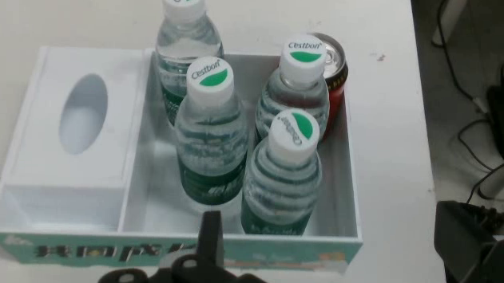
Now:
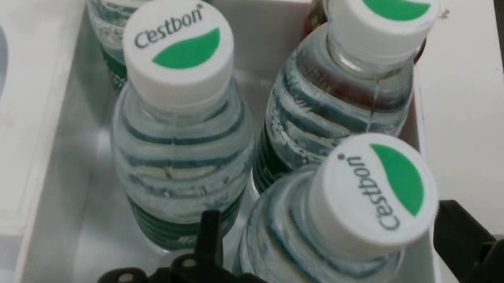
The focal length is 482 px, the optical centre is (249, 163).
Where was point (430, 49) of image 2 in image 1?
[372, 83]
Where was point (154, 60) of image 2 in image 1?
[199, 83]
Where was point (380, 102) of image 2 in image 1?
[307, 102]
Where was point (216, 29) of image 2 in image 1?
[226, 69]
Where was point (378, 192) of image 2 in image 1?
[293, 130]
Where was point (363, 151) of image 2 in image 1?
[287, 115]
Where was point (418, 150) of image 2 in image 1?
[348, 137]
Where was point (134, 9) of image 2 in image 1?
[185, 63]
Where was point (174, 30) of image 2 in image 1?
[208, 71]
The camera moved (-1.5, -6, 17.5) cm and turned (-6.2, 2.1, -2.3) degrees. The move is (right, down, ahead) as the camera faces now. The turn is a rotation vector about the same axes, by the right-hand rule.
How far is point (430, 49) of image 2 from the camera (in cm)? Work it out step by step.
Same point in image 1: (372, 83)
Lens distortion: small
Corrected for the turn = (372, 83) rotated by (6.2, -2.1, 2.3) degrees = (360, 34)
Parallax in x = 360 - 430 = -70 px
Pixels from centre = 360 - 249 = 111 px
Depth = (focal length × move right - pixels from centre × move ahead) / parallax = (482 × (-1.5) - 111 × 17.5) / (-70) = (-723 - 1942.5) / (-70) = -2665.5 / (-70) = 38.1 cm
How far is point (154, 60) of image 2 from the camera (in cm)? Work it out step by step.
Same point in image 1: (199, 83)
Lens distortion: small
Corrected for the turn = (199, 83) rotated by (6.2, -2.1, 2.3) degrees = (184, 25)
Parallax in y = 25 - 60 = -35 px
Pixels from centre = 25 - 163 = -138 px
Depth = (focal length × move down - pixels from centre × move ahead) / parallax = (482 × (-6) - (-138) × 17.5) / (-35) = (-2892 - (-2415)) / (-35) = -477 / (-35) = 13.6 cm
